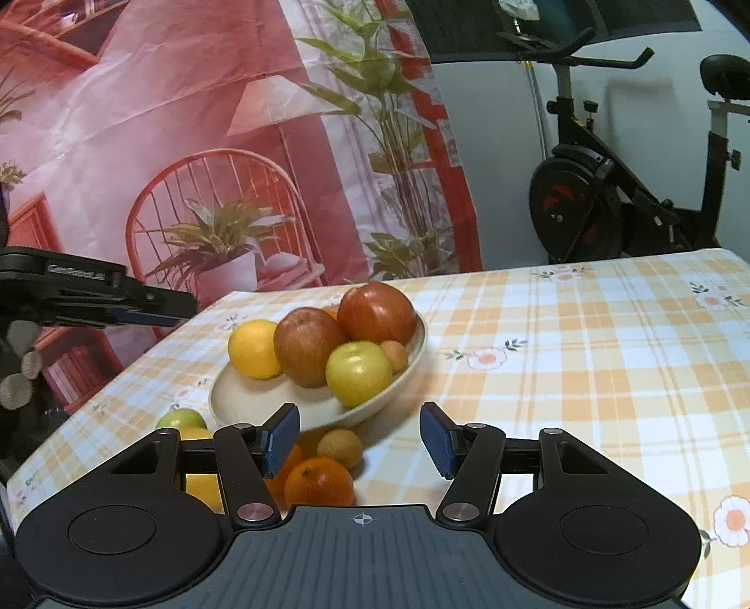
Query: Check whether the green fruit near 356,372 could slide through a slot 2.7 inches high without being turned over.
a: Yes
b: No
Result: a
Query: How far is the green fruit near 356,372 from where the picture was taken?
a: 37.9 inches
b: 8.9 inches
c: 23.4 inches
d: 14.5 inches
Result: b
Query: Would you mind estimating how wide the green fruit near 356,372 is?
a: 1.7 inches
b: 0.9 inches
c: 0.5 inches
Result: a
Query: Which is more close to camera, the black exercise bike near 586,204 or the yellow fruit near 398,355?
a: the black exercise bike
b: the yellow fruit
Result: b
